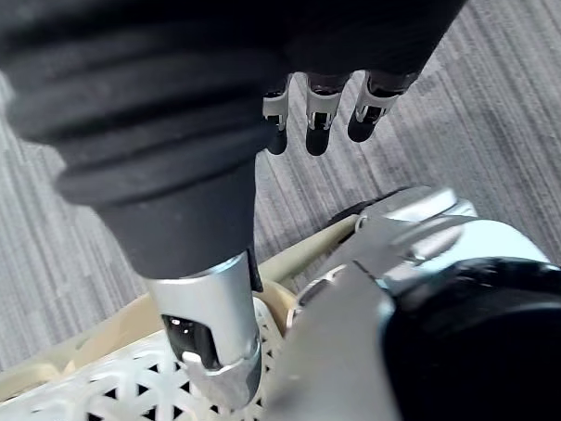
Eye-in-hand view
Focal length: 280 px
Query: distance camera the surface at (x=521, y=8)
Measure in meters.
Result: It's roughly 0.471 m from the lens.
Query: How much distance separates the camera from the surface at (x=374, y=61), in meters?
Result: Maybe 0.070 m.
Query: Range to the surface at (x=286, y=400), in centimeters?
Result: Estimated at 8.6 cm.
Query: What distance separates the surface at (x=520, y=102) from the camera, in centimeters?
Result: 47.4 cm from the camera.
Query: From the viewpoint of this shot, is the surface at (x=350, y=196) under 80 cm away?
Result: yep
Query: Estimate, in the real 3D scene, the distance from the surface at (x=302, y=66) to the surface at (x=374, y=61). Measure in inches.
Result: Approximately 0.7 in.
